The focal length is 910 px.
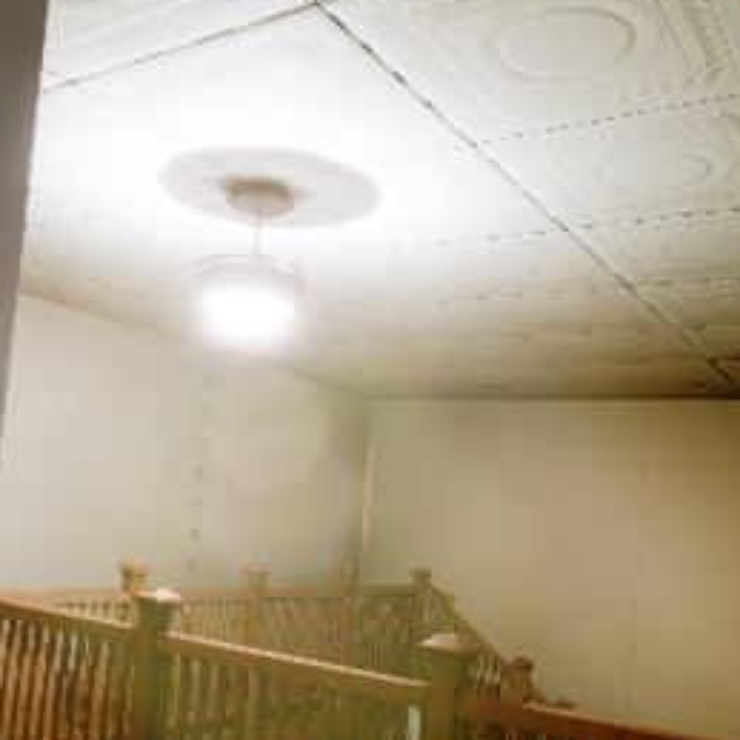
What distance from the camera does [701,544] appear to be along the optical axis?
8.25 m

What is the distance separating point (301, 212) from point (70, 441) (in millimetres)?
3153

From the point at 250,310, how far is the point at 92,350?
333cm

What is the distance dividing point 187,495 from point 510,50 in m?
5.50

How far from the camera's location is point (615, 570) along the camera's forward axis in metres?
8.56

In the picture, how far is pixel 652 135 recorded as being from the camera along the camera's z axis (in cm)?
328

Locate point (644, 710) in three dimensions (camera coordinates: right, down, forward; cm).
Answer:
(240, 306, 819)

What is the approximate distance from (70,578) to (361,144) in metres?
4.34

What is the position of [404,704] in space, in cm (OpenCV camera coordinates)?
(10, 106, 281)

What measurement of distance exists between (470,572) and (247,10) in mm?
7423

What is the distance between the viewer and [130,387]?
7.00 m

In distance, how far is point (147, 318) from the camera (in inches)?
264

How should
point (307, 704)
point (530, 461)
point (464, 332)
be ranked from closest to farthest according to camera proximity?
point (307, 704)
point (464, 332)
point (530, 461)

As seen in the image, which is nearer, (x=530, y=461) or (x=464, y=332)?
(x=464, y=332)

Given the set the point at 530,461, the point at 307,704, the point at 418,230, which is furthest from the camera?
the point at 530,461

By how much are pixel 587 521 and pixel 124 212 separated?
19.3ft

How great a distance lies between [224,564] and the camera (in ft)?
26.0

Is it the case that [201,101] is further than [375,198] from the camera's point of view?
No

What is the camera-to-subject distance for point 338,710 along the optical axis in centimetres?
675

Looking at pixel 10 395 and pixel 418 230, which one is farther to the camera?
pixel 10 395

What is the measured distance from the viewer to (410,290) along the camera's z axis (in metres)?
5.44

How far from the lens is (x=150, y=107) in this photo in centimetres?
323

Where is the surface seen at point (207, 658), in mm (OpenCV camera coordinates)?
(-608, 1068, 3230)
